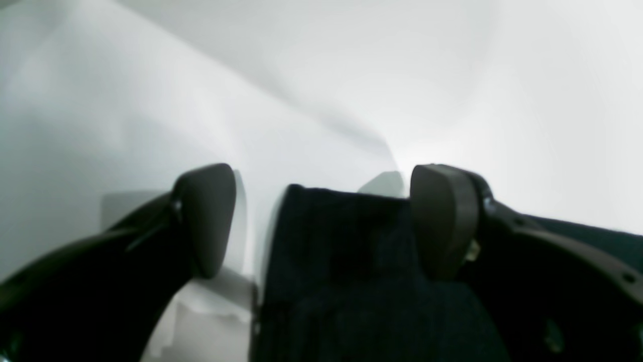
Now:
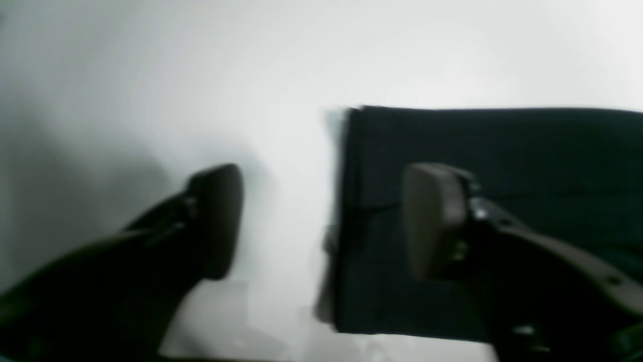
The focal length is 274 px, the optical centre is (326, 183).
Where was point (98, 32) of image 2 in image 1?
out of view
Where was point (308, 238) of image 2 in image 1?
out of view
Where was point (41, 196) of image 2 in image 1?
out of view
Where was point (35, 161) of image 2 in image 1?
out of view
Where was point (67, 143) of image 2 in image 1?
out of view
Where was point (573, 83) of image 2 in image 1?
out of view
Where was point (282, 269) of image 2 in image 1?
out of view
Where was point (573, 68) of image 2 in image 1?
out of view
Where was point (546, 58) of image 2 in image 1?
out of view
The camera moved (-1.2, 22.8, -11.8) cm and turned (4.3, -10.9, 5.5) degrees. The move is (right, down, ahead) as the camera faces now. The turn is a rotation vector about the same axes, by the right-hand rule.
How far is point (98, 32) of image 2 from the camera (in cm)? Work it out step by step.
Same point in image 1: out of view, so can't triangulate
Estimated depth ≈ 27.2 cm
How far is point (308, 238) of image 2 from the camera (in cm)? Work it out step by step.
Same point in image 1: out of view, so can't triangulate
Estimated depth ≈ 22.4 cm
